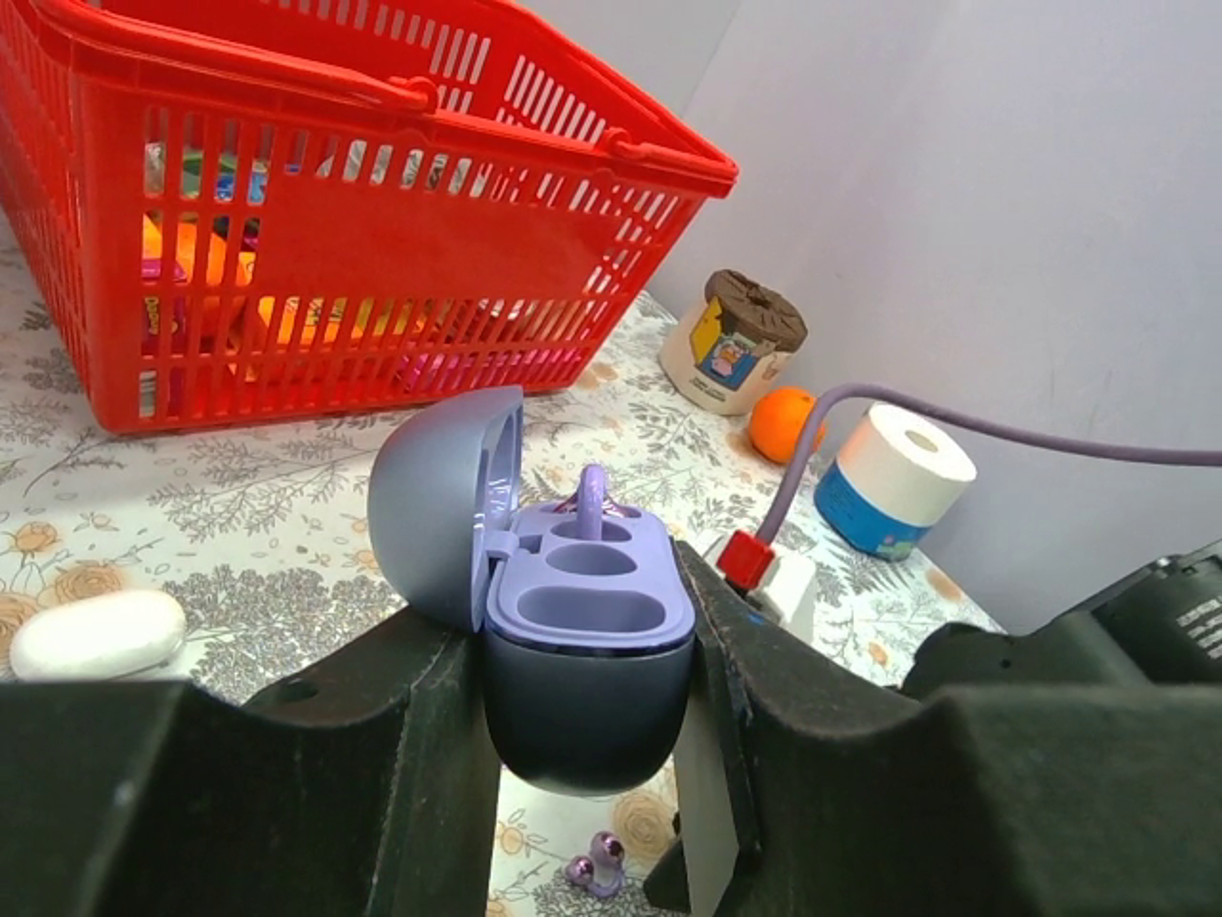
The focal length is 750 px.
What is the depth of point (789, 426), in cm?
73.7
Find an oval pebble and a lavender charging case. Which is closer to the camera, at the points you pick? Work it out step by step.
Oval pebble: at (111, 635), depth: about 32.9 cm
Lavender charging case: at (569, 593), depth: about 9.9 cm
Depths: 9.9 < 32.9
Closer: lavender charging case
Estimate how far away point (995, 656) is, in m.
0.22
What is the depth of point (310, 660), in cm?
38.7
